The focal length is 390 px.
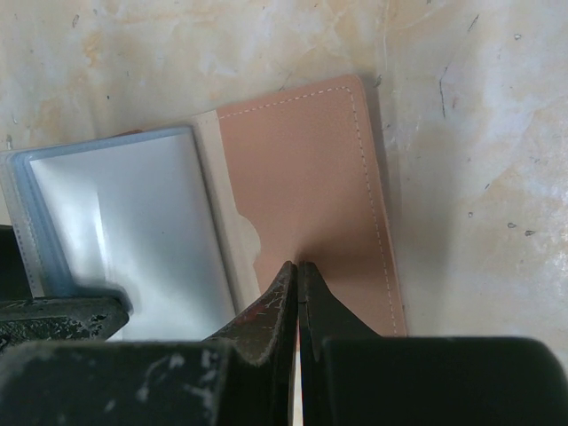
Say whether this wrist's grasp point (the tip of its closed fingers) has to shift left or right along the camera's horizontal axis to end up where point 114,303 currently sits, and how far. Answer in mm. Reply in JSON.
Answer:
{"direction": "left", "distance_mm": 71}

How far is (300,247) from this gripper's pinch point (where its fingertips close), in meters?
0.008

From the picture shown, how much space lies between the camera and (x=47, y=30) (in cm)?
19.0

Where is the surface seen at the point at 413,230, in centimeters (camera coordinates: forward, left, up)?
(13.2, -4.6, -0.6)

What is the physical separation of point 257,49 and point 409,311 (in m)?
0.113

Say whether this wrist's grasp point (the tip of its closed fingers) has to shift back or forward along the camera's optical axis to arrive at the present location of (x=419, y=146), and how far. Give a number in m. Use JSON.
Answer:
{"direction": "back", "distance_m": 0.023}

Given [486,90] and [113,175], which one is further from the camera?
[113,175]

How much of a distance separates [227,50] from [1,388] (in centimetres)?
13.9

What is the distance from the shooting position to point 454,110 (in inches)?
4.64

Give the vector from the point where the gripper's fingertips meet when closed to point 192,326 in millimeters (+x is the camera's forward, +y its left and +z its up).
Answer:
(25, 47, -29)

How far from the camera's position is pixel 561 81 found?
104 mm

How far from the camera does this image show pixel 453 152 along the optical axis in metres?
0.121

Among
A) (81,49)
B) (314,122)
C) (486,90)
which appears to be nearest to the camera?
(486,90)

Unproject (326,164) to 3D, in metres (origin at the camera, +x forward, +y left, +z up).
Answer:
(0.139, -0.015, 0.018)

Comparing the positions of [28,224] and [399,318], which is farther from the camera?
[28,224]

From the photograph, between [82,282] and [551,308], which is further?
[82,282]

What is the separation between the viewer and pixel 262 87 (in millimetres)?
146

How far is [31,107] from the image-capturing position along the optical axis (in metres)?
0.207

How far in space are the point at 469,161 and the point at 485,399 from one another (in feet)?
0.343

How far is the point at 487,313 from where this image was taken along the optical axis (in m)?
0.127

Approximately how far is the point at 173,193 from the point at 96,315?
0.054 metres

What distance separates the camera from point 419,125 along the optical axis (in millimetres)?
124

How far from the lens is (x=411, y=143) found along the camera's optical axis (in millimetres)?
126

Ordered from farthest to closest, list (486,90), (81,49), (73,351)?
(81,49) → (486,90) → (73,351)

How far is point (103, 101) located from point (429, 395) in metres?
0.193

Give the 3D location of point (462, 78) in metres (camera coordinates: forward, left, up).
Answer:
(0.115, -0.055, 0.042)
